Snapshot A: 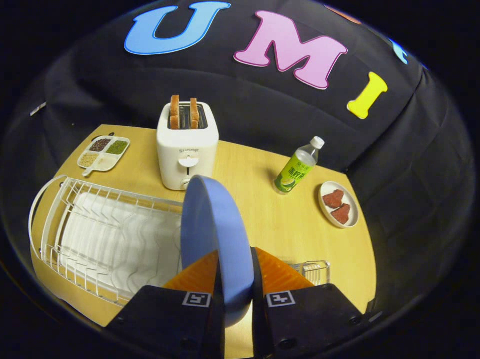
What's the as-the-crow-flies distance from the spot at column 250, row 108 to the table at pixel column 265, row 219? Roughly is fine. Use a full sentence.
The vector from the spot at column 250, row 108 to the table at pixel column 265, row 219 has a length of 17 inches.
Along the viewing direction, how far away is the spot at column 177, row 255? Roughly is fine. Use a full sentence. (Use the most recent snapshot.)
The depth of the spot at column 177, row 255 is 10 inches.
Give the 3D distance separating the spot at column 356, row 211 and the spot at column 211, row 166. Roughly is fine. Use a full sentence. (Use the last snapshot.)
The real-world distance between the spot at column 356, row 211 and the spot at column 211, row 166 is approximately 21 inches.
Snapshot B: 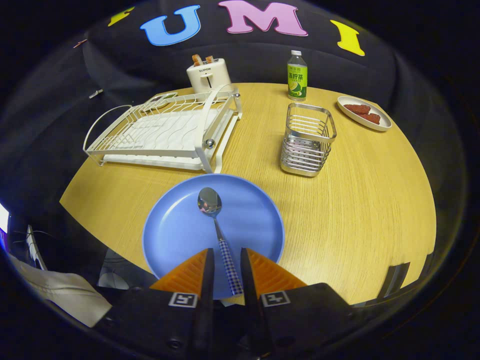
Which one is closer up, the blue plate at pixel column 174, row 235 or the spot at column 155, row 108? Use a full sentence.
Comparing the blue plate at pixel column 174, row 235 with the spot at column 155, row 108, the nearer to the camera is the blue plate at pixel column 174, row 235.
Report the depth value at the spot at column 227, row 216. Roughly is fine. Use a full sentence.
By my estimate, the spot at column 227, row 216 is 9 inches from the camera.
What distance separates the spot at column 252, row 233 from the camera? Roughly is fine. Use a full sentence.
Along the camera's viewing axis, the spot at column 252, row 233 is 8 inches out.
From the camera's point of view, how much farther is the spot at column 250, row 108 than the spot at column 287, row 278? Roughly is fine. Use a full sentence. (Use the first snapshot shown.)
Subtracting the depth of the spot at column 287, row 278 from that of the spot at column 250, row 108 gives 17 inches.
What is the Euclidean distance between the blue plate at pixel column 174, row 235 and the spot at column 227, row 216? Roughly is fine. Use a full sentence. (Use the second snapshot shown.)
The straight-line distance between the blue plate at pixel column 174, row 235 and the spot at column 227, row 216 is 3 inches.
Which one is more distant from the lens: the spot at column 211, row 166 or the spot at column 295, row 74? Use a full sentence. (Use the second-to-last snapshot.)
Between the spot at column 295, row 74 and the spot at column 211, row 166, the one that lies farther from the camera is the spot at column 295, row 74.
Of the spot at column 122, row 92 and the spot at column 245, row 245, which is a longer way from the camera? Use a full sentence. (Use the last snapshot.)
Between the spot at column 122, row 92 and the spot at column 245, row 245, the object deeper in the scene is the spot at column 122, row 92.
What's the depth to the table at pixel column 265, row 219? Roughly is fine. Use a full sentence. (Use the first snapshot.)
Looking through the camera, the table at pixel column 265, row 219 is about 15 inches away.
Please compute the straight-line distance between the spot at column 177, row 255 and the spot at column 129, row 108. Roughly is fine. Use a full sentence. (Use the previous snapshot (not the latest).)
The Euclidean distance from the spot at column 177, row 255 to the spot at column 129, row 108 measures 23 inches.
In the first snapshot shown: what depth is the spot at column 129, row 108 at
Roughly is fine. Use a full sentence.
The depth at the spot at column 129, row 108 is 18 inches.
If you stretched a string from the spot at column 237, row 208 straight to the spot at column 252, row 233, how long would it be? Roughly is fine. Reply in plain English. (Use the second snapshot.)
Straight-line distance, the spot at column 237, row 208 to the spot at column 252, row 233: 2 inches.
